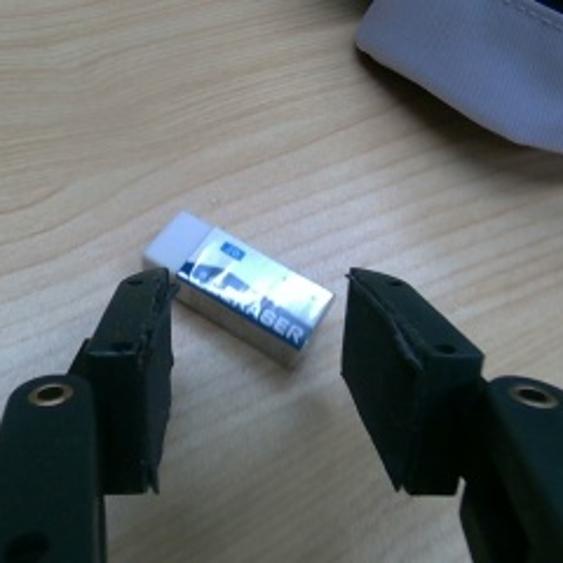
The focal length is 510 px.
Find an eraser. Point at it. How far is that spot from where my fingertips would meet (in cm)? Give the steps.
Where the fingertips would meet: pixel (252, 315), depth ≈ 11.4 cm
Eraser: pixel (254, 299), depth ≈ 11.4 cm
Ahead = object depth - fingertip depth = 11.4 - 11.4 = 0.0 cm
Right of the fingertips ≈ 0.1 cm
Down from the fingertips ≈ -0.4 cm
Distance = √(ahead² + right² + down²) = √(0.0² + 0.1² + (-0.4)²) = 0.4 cm
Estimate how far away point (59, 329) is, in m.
0.119
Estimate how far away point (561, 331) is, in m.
0.130
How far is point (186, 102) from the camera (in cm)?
16.3
